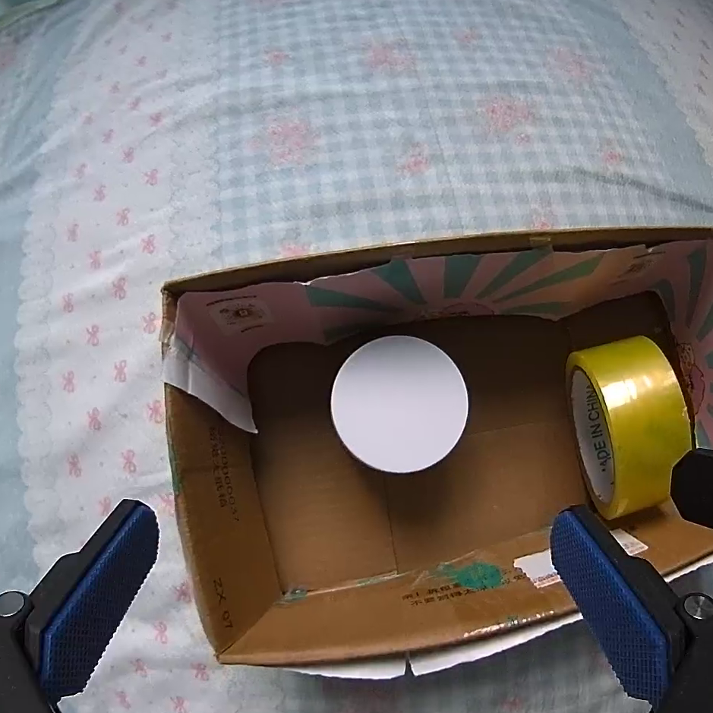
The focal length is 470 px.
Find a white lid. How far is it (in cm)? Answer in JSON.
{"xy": [400, 404], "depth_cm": 22.9}
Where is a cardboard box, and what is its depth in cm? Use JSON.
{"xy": [316, 558], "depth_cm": 26.4}
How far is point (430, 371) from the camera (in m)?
0.232
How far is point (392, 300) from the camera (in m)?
0.245
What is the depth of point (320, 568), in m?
0.263
